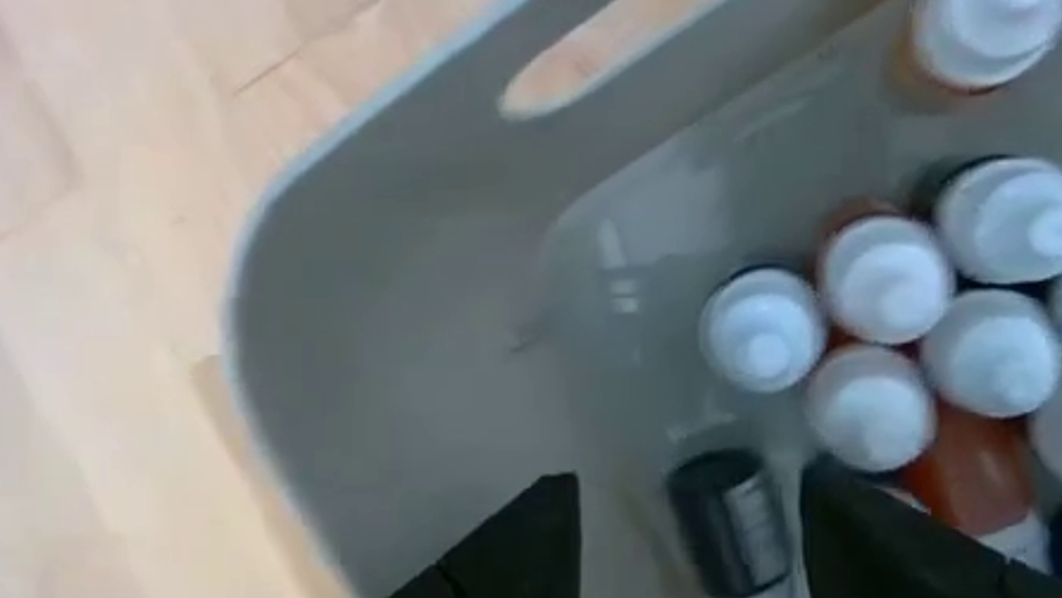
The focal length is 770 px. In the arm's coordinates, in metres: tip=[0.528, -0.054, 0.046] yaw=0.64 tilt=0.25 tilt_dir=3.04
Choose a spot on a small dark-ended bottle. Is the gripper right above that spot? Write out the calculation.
Small dark-ended bottle: at (727, 522)
Spot straight below the gripper: (704, 422)
Gap right in the picture ~ 0.005 m
Gap up in the picture ~ -0.014 m
Picture right, in the arm's axes = (cos(yaw), sin(yaw)) = (cos(0.64), sin(0.64)) = (0.802, 0.597)
Picture up, in the arm's axes = (-sin(yaw), cos(yaw)) = (-0.597, 0.802)
Move = gap right * picture right + gap up * picture up = 0.005 * (0.802, 0.597) + (-0.014) * (-0.597, 0.802) = (0.012, -0.008) m
Target = tip + move = (0.528, -0.054) + (0.012, -0.008) = (0.540, -0.062) m
Distance to move = sqrt(0.012**2 + (-0.008)**2) = 0.014 m
Lined up (within 0.02 m)? 0.014 < 0.02, so yes
